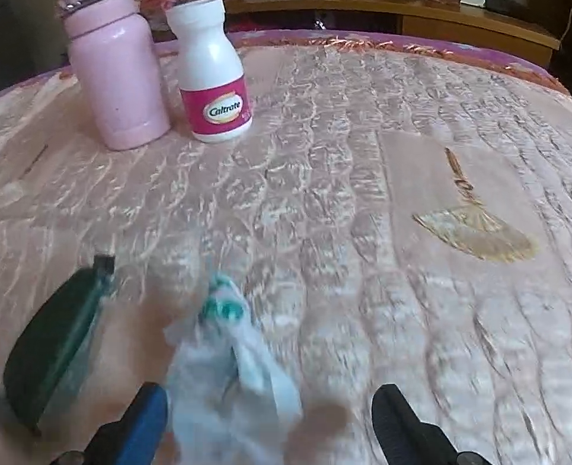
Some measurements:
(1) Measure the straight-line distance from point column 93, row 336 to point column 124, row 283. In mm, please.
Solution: Just about 34 mm.
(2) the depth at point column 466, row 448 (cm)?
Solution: Maybe 10.7 cm.
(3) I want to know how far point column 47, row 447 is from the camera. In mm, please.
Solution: Estimated at 114 mm.
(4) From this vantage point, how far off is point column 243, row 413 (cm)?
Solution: That's 10.8 cm.
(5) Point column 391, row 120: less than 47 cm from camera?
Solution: yes
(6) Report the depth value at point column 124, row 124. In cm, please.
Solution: I'd say 26.6 cm.
